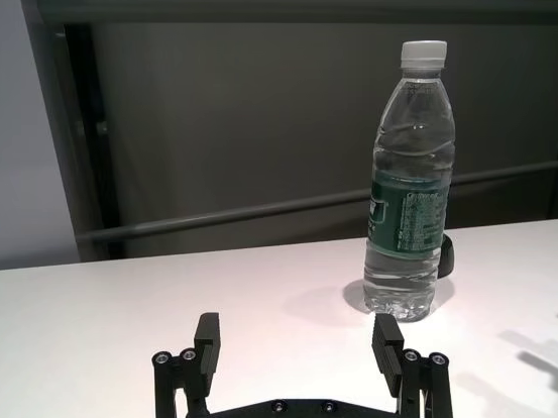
quick q: the spot at (124, 136) under 1000 millimetres from the cam? Return a boolean.

True

In terms of distance from the camera, by what margin does the spot at (543, 40) exceed the spot at (220, 76)? Give it in millimeters. A rough figure will do. Digits only.

239

The spot at (62, 167) or the spot at (285, 380): which one is farther away from the camera?

spot at (62, 167)

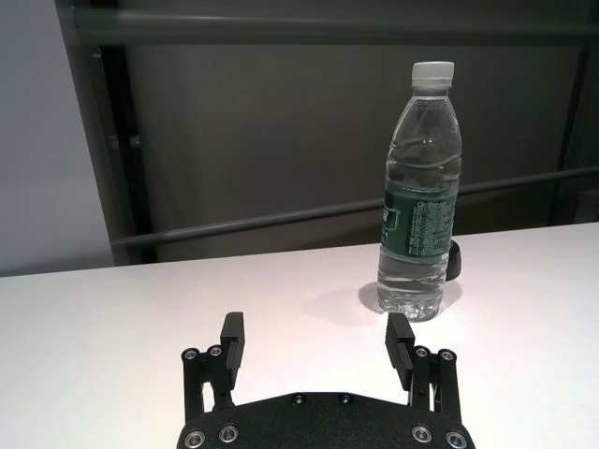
quick q: the spot at (215, 35) under 400 millimetres from the cam? Return a boolean.

False

The spot at (205, 126) or the spot at (500, 186): which one is farther away from the camera?

spot at (500, 186)

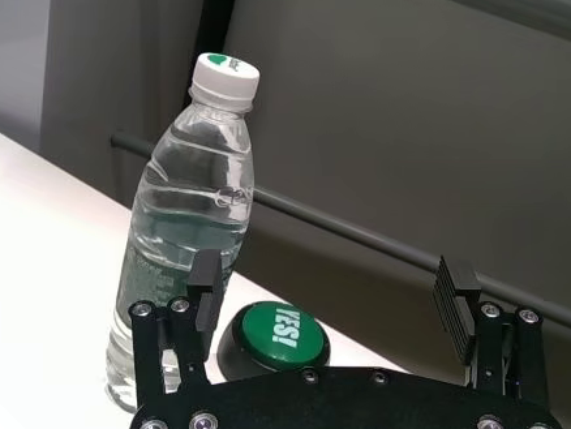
quick q: the spot at (11, 189) under 980 millimetres from the cam? Return a boolean.

True

The spot at (115, 206) or the spot at (496, 235): which one is farther away from the camera?

spot at (496, 235)

